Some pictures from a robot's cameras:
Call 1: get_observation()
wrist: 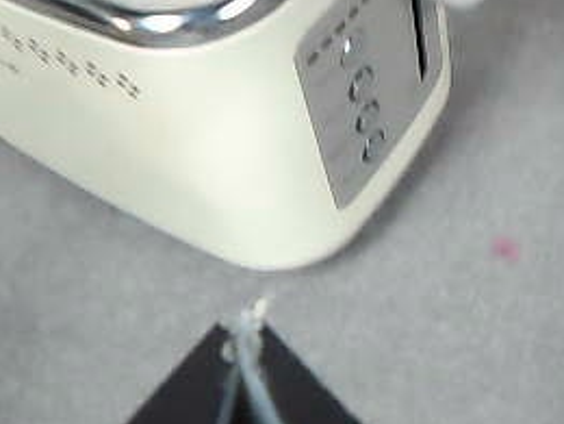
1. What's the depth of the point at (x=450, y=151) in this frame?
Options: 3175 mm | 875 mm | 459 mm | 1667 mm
459 mm
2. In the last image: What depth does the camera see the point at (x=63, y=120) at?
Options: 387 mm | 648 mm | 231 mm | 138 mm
387 mm
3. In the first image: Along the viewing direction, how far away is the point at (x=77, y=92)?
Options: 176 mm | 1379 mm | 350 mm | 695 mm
350 mm
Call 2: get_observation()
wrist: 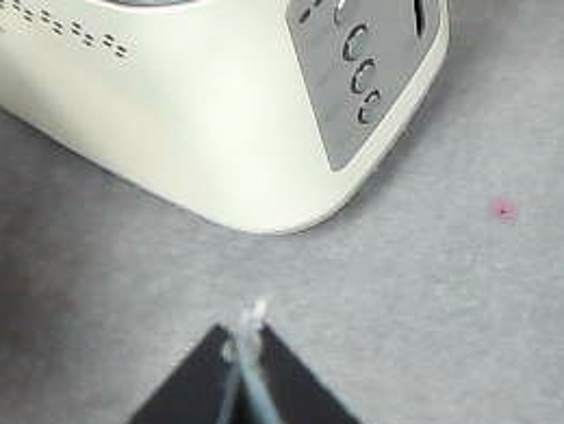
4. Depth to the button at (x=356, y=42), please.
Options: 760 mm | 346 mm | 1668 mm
346 mm
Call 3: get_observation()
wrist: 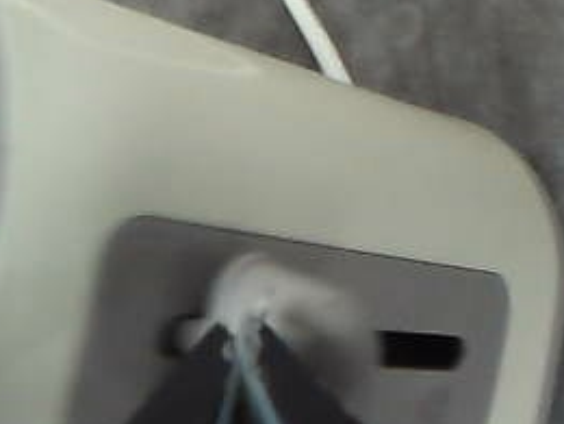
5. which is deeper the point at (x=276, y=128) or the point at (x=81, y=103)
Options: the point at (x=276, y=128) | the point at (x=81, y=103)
the point at (x=276, y=128)
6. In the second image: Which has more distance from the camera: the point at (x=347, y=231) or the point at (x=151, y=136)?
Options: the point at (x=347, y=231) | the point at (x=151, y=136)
the point at (x=347, y=231)
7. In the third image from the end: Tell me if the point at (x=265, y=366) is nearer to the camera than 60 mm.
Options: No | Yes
No
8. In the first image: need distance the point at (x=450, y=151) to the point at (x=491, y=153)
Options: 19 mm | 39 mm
19 mm
